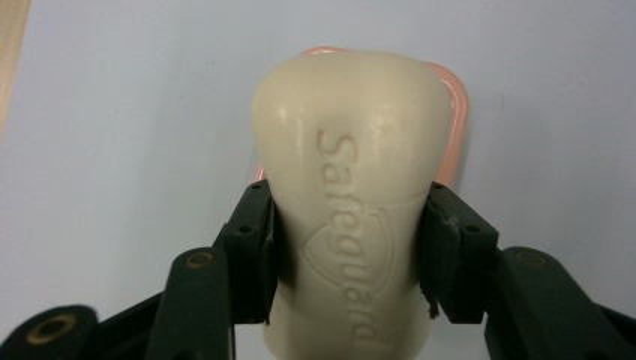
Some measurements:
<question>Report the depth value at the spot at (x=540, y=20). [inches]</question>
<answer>6.2 inches</answer>
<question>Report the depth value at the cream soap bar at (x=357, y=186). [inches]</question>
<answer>2.7 inches</answer>
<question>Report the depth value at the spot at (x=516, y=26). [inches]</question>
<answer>6.3 inches</answer>
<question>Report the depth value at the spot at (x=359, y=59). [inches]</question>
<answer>2.8 inches</answer>
